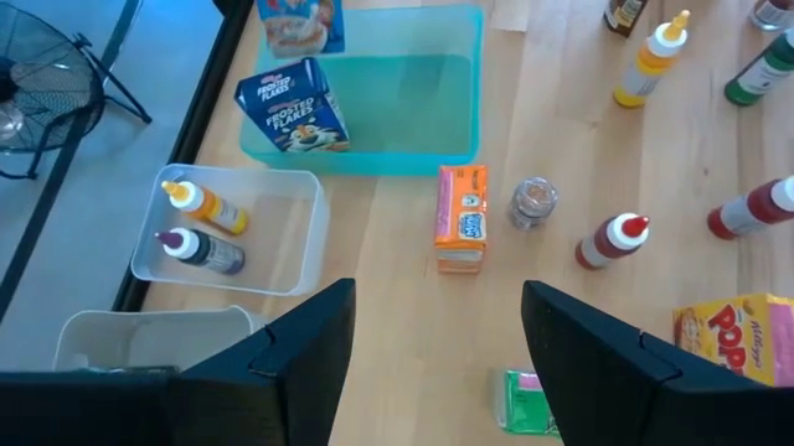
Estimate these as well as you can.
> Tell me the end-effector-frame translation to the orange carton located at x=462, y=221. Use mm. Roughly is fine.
Right: 37 mm, then down: 47 mm, then forward: 198 mm
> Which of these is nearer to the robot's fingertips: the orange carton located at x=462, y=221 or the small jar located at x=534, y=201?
The orange carton
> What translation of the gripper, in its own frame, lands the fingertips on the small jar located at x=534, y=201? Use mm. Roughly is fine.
Right: 114 mm, then down: 51 mm, then forward: 266 mm
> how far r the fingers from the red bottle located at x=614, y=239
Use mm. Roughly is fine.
Roughly 272 mm
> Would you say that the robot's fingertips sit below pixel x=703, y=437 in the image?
No
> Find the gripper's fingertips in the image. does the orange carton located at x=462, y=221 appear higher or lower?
Higher
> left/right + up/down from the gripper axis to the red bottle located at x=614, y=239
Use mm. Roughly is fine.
Right: 164 mm, then down: 66 mm
